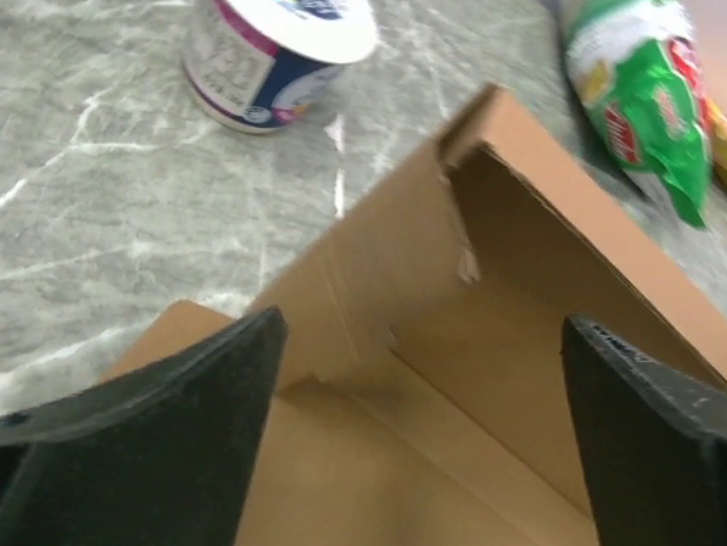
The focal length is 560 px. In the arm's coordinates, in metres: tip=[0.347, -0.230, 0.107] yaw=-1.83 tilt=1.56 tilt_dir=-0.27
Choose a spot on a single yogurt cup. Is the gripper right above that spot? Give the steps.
Single yogurt cup: pixel (270, 32)
Spot straight below the gripper: (274, 422)
Offset right in the image ≈ -0.058 m
Offset up in the image ≈ 0.110 m
Image right, in the arm's axes = (cos(yaw), sin(yaw)) = (cos(-1.83), sin(-1.83)) = (-0.256, -0.967)
Image up, in the arm's axes = (-sin(yaw), cos(yaw)) = (0.967, -0.256)
Move = offset right × image right + offset up × image up = -0.058 × (-0.256, -0.967) + 0.110 × (0.967, -0.256) = (0.121, 0.028) m
New position = tip + move = (0.347, -0.230) + (0.121, 0.028) = (0.468, -0.202) m
Distance to move = √(0.121² + 0.028²) = 0.124 m
Lined up (within 0.02 m)? 0.124 ≥ 0.02, so no
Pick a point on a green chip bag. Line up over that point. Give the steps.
Green chip bag: pixel (638, 69)
Spot straight below the gripper: (274, 422)
Offset right in the image ≈ 0.177 m
Offset up in the image ≈ 0.281 m
Image right, in the arm's axes = (cos(yaw), sin(yaw)) = (cos(-1.83), sin(-1.83)) = (-0.256, -0.967)
Image up, in the arm's axes = (-sin(yaw), cos(yaw)) = (0.967, -0.256)
Move = offset right × image right + offset up × image up = 0.177 × (-0.256, -0.967) + 0.281 × (0.967, -0.256) = (0.226, -0.243) m
New position = tip + move = (0.347, -0.230) + (0.226, -0.243) = (0.573, -0.473) m
Distance to move = √(0.226² + (-0.243)²) = 0.332 m
Lined up before moving (within 0.02 m)? 0.332 ≥ 0.02, so no
